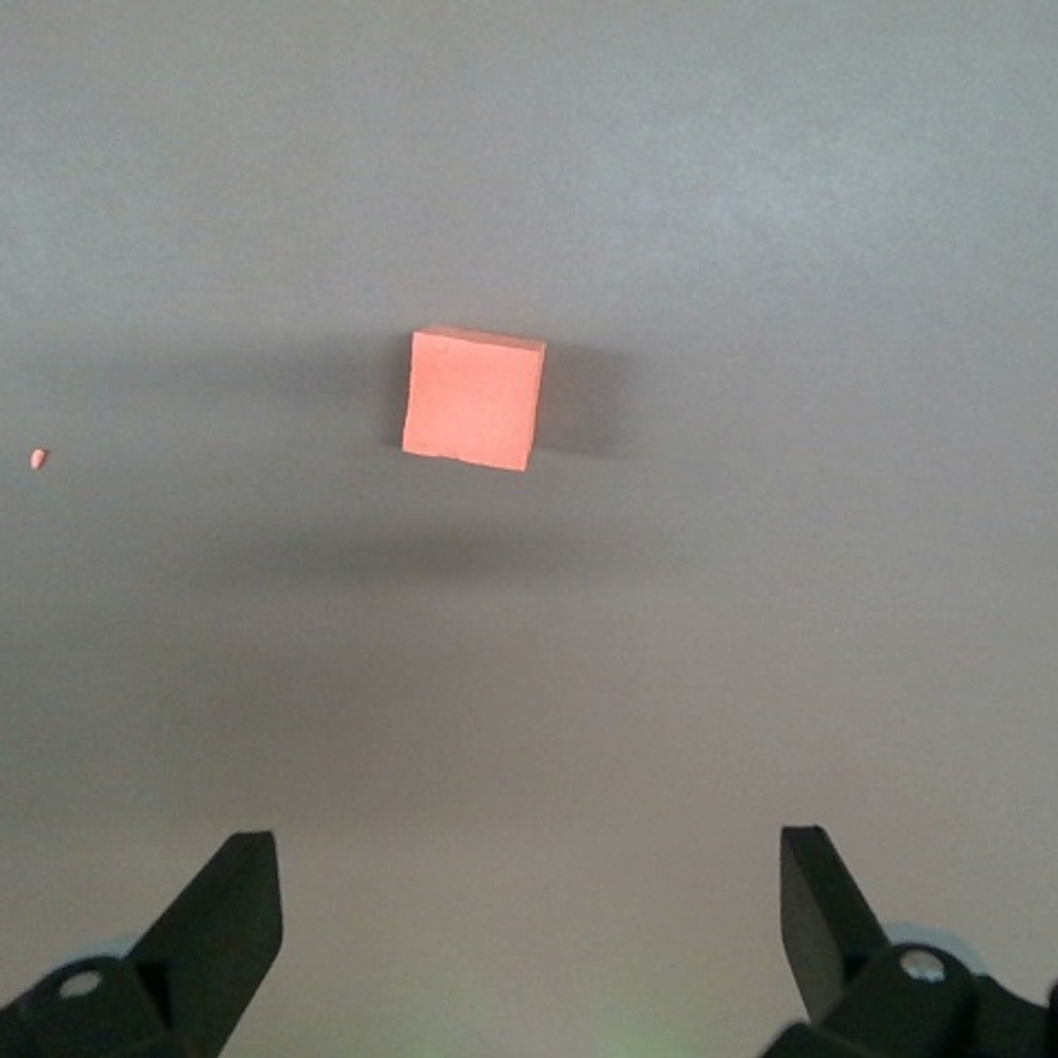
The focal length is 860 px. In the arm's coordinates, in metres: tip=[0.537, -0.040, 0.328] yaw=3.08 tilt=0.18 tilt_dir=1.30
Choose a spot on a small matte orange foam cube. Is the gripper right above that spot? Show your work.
Small matte orange foam cube: pixel (477, 380)
Spot straight below the gripper: (583, 472)
Gap right in the image: about -0.049 m
Gap up in the image: about 0.058 m
Image right, in the arm's axes = (cos(yaw), sin(yaw)) = (cos(3.08), sin(3.08)) = (-0.998, 0.062)
Image up, in the arm's axes = (-sin(yaw), cos(yaw)) = (-0.062, -0.998)
Move = gap right * image right + gap up * image up = -0.049 * (-0.998, 0.062) + 0.058 * (-0.062, -0.998) = (0.045, -0.061) m
Target = tip + move = (0.537, -0.040) + (0.045, -0.061) = (0.582, -0.101) m
Distance to move = sqrt(0.045^2 + (-0.061)^2) = 0.076 m
Lined up (within 0.02 m)? 0.076 >= 0.02, so no
